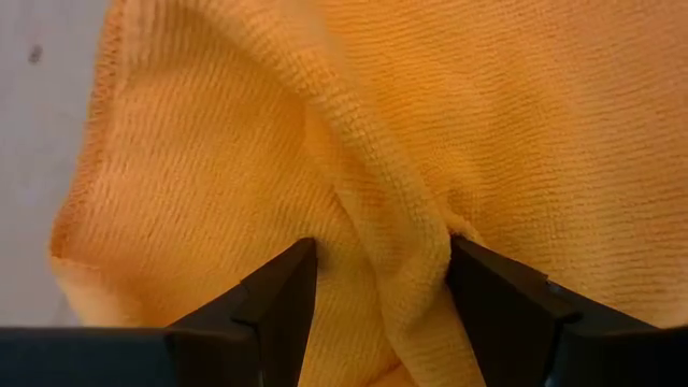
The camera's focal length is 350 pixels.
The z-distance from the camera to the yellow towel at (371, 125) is 0.093 m.
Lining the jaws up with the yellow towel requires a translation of 0.004 m left and 0.042 m up.
